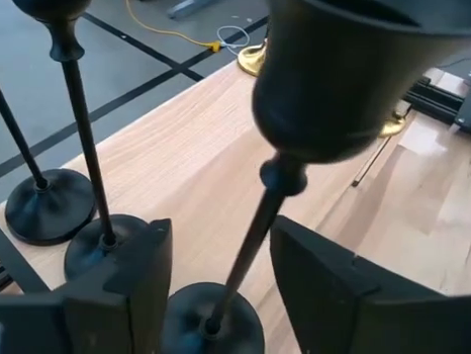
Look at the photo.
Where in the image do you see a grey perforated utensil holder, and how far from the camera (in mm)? No grey perforated utensil holder in view, so I can't say.
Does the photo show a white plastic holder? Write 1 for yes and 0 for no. 0
